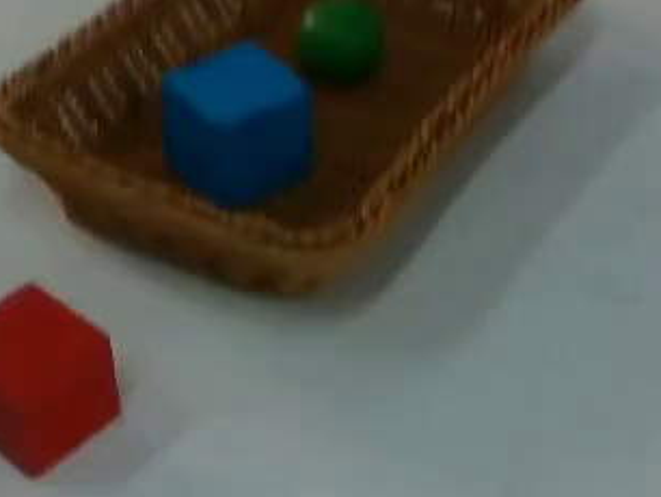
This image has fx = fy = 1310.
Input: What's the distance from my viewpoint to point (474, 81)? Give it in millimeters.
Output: Roughly 609 millimeters.
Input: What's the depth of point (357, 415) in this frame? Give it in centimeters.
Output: That's 52.9 centimeters.
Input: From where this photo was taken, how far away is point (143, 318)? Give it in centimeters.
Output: About 57.0 centimeters.
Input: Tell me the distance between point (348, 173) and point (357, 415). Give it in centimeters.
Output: The distance is about 14.1 centimeters.
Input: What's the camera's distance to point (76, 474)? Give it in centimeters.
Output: About 50.3 centimeters.
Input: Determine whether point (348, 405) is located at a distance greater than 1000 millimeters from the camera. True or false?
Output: False
